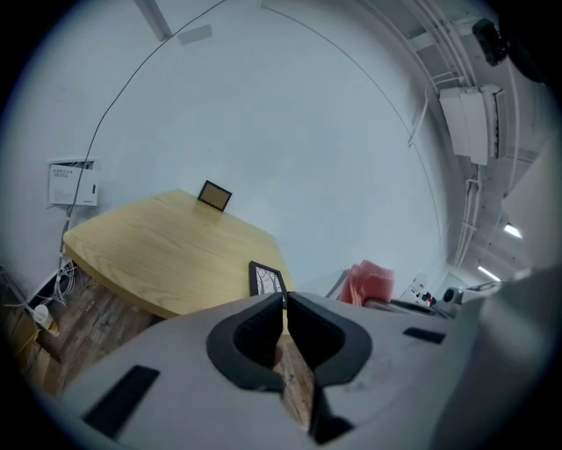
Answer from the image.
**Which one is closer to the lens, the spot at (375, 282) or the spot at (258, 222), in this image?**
The spot at (375, 282)

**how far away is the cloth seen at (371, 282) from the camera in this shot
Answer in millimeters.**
Around 123 mm

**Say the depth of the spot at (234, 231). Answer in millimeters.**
Around 556 mm

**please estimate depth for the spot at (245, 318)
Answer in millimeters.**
Around 64 mm

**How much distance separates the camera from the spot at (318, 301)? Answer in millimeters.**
Around 89 mm

